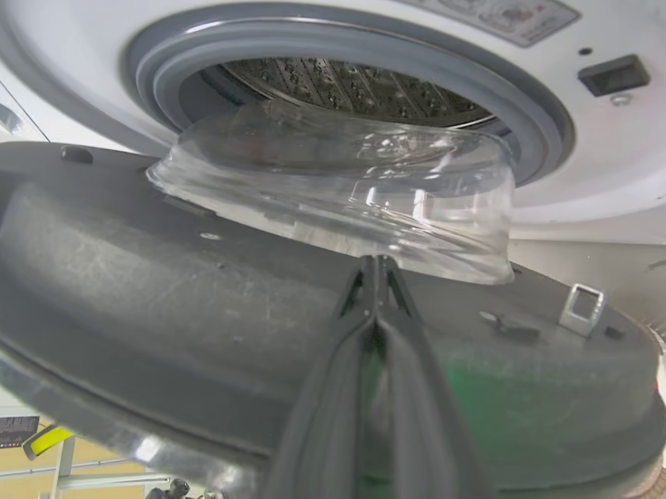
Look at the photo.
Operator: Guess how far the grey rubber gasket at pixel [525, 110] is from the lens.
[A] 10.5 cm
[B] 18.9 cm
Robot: B
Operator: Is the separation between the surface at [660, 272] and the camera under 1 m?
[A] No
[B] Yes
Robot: B
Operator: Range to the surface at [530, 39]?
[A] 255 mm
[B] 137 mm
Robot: B
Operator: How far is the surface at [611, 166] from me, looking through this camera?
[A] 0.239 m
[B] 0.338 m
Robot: A
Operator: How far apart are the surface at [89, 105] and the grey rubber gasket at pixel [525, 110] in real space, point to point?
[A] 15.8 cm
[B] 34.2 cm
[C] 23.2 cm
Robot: B
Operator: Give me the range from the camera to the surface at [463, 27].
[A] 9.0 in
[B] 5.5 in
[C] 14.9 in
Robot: B
